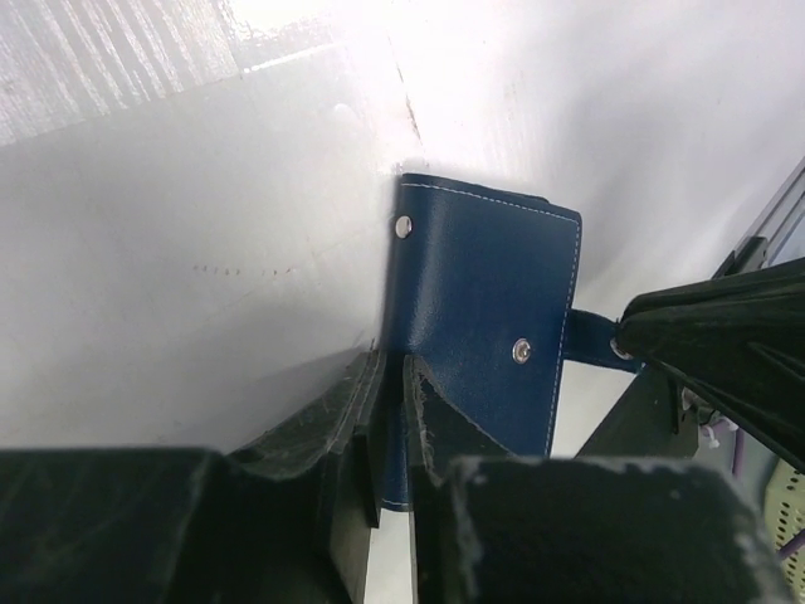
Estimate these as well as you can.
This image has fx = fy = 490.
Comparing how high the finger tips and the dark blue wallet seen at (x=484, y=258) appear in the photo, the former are lower.
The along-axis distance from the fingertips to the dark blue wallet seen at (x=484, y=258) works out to 30 mm.
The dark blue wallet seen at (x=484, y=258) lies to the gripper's right.
